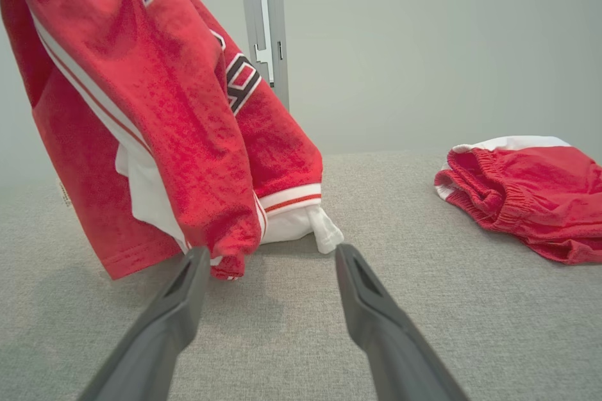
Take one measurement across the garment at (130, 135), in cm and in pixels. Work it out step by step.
Real size: about 15.7 cm
Opposite edges: (52, 160), (271, 92)
Apparent size = sqrt((271 - 52)^2 + (160 - 92)^2) = 229 px
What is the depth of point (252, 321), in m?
0.238
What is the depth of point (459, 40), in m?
0.653
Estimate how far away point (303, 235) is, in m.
0.295
